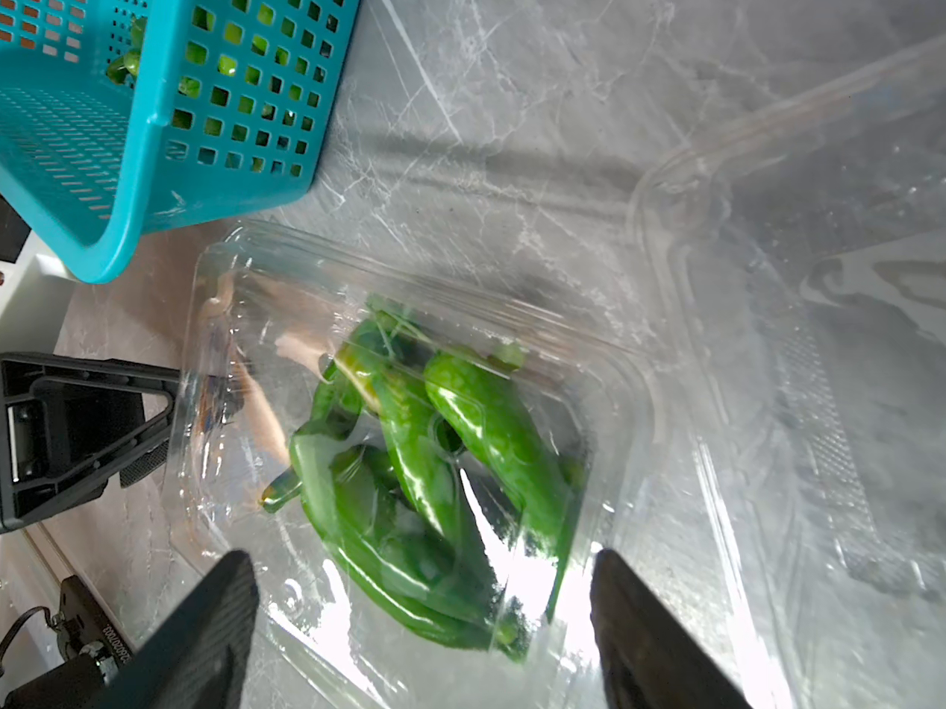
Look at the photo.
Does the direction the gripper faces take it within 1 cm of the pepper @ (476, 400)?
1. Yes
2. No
2
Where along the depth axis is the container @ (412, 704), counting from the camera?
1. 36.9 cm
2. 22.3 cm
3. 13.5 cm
2
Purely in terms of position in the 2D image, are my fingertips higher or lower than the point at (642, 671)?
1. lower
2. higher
2
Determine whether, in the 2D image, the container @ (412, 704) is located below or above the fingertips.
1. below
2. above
1
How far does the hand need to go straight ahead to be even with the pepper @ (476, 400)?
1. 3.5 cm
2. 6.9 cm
2
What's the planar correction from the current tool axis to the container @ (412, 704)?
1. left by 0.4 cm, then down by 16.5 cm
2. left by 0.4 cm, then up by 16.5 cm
1
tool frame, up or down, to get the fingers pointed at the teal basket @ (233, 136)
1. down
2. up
2
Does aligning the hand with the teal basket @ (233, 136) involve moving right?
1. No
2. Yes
1
